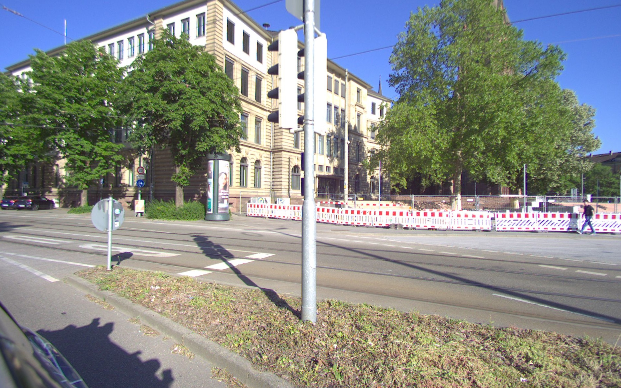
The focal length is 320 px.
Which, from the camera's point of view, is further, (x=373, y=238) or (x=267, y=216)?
(x=267, y=216)

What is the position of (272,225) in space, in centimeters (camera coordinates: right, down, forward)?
(-204, 194, 1976)

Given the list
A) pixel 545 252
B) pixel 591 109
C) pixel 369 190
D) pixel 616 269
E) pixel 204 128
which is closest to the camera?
pixel 616 269

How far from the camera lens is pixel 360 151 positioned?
50511mm

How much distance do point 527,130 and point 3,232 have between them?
110 ft

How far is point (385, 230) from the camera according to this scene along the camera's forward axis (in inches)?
705

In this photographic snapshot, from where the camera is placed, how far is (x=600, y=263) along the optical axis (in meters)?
7.75

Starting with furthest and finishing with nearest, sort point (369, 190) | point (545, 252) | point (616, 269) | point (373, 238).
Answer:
point (369, 190) > point (373, 238) > point (545, 252) > point (616, 269)

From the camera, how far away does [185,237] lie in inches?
495

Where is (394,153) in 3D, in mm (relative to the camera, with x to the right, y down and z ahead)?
(9327, -4061, 33857)

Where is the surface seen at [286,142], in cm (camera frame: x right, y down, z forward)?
(-215, -557, 3660)

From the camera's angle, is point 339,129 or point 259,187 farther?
point 339,129

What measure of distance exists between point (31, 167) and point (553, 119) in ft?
202

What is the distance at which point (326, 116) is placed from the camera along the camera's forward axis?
368 centimetres

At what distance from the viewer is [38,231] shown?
1418cm

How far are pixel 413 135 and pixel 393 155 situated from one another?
2.73 metres

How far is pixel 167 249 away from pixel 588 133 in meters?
47.6

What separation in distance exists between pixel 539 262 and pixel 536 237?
9214 mm

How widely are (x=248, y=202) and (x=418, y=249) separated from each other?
22646 mm

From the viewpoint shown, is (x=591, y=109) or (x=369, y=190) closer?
(x=591, y=109)

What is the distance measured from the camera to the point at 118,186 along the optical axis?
36.4 meters

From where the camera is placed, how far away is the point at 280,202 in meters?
28.6

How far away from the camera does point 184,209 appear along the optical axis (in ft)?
71.8
